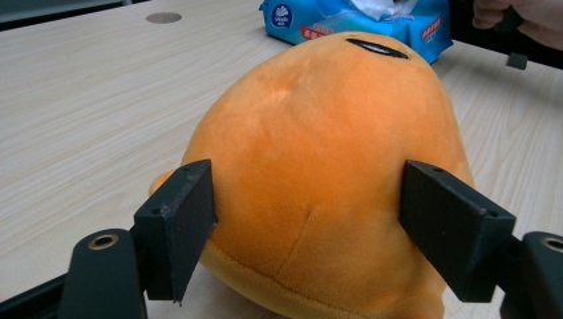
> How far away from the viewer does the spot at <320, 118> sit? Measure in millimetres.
roughly 89mm
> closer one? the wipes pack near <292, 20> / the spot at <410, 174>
the spot at <410, 174>
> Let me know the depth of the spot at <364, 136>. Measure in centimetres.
roughly 8.7cm
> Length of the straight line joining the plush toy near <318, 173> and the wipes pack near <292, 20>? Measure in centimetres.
roughly 31.0cm
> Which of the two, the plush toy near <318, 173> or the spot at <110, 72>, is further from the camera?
the spot at <110, 72>
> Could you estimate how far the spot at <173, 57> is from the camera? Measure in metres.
roughly 0.329m
